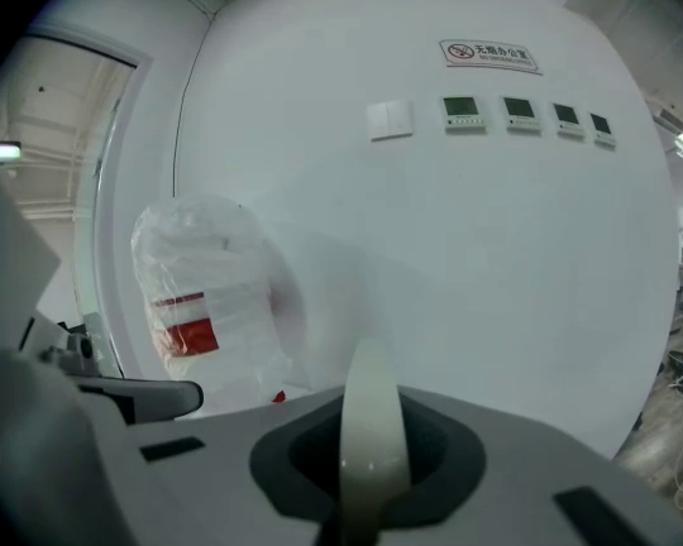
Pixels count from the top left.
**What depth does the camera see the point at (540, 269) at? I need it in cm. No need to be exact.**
26cm.

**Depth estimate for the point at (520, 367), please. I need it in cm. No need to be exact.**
28cm.

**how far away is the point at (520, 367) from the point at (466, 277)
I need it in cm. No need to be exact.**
25cm.

